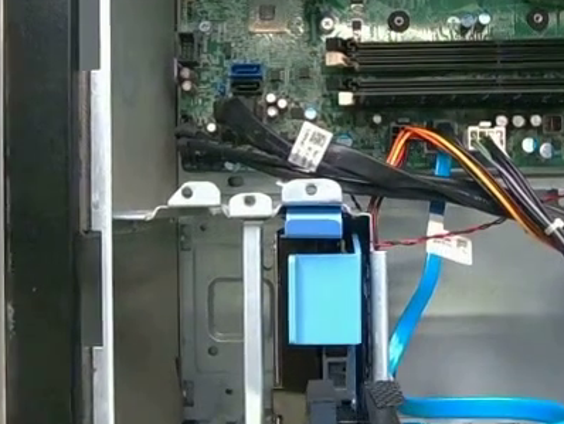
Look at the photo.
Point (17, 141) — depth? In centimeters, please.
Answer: 15.2cm
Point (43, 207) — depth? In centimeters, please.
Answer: 15.2cm
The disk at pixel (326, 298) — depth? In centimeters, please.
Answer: 16.3cm
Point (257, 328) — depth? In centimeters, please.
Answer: 16.8cm
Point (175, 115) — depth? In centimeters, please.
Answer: 30.0cm
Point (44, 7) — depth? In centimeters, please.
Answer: 15.1cm
